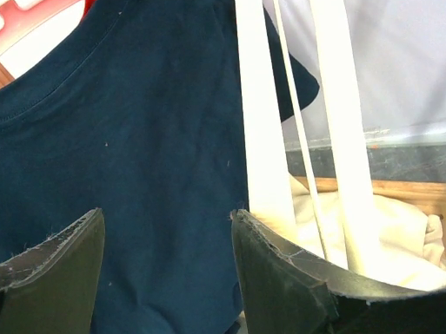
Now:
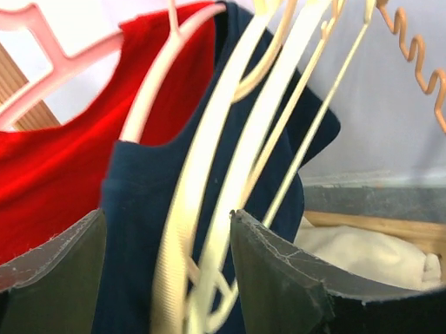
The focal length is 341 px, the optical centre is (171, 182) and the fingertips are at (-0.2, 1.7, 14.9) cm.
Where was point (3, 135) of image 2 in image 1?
out of view
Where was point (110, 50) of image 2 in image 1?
[73, 0]
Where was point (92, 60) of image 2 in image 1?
[51, 12]
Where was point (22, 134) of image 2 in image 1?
out of view
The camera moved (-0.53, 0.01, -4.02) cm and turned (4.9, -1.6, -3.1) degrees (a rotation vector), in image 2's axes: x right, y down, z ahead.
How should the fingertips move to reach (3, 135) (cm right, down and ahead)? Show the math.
Match in image 1: out of view, so can't triangulate
Estimated depth: about 27.9 cm
Right of the camera: about -13.9 cm
Down from the camera: about -3.9 cm
From the fingertips = (right, down, depth) - fingertips = (-13.9, -3.9, 27.9) - (-0.2, 1.7, 14.9) = (-13.7, -5.6, 13.0) cm
Between the fingers? no
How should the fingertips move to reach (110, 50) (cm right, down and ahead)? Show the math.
Match in image 1: (73, 0)
Lens distortion: small, but there's too little parallax to triangulate reliably
Estimated depth: about 32.2 cm
Right of the camera = (x - centre x) * depth / focal length = (110 - 171) * 32.2 / 341 = -5.8 cm
Down from the camera = (y - centre y) * depth / focal length = (50 - 182) * 32.2 / 341 = -12.5 cm
From the fingertips = (right, down, depth) - fingertips = (-5.8, -12.5, 32.2) - (-0.2, 1.7, 14.9) = (-5.6, -14.2, 17.3) cm
Between the fingers? no
